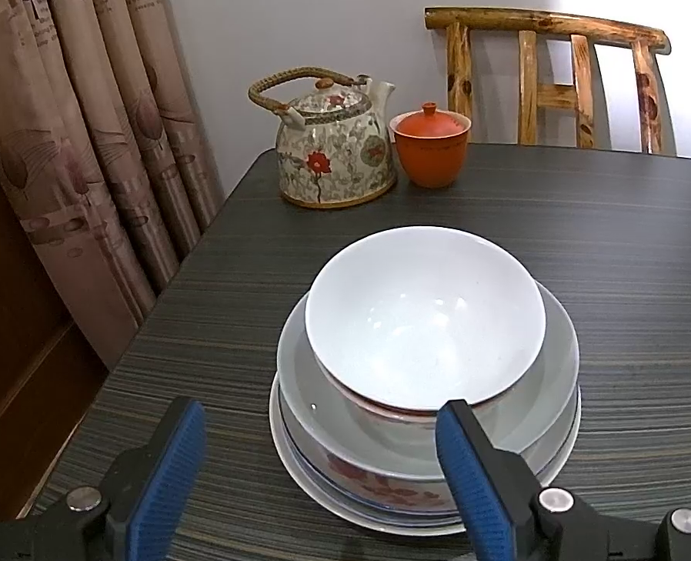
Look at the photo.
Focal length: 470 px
How far is pixel 595,227 from where the picture was taken in inches? Round it. Tell me briefly.
Answer:
From the viewpoint of this photo, pixel 595,227 is 17 inches away.
how far away is pixel 313,212 from the camera in this shot
[inches] Round it. Tell me briefly.
Answer:
The distance from the camera to pixel 313,212 is 20 inches.
Which one's further back, pixel 208,527 or pixel 63,360? Tell me briefly.
Answer:
Comparing how far pixel 208,527 and pixel 63,360 are from the camera, the farther is pixel 63,360.
What's the distance from my viewpoint to pixel 337,358 in inches? Round it. Tell me briefly.
Answer:
The depth of pixel 337,358 is 8 inches.
Estimate the true distance between pixel 313,212 and pixel 312,383. [inches] Round it. Tell me briefly.
Answer:
The distance of pixel 313,212 from pixel 312,383 is about 12 inches.
How far from pixel 208,527 is pixel 595,227 in inches? Round it. Tell me briefly.
Answer:
Pixel 595,227 and pixel 208,527 are 17 inches apart.
Which of pixel 535,132 and pixel 312,383 is at the greater distance from the camera? Tell me briefly.
Answer:
Seen from the camera, of pixel 535,132 and pixel 312,383 the further one is pixel 535,132.
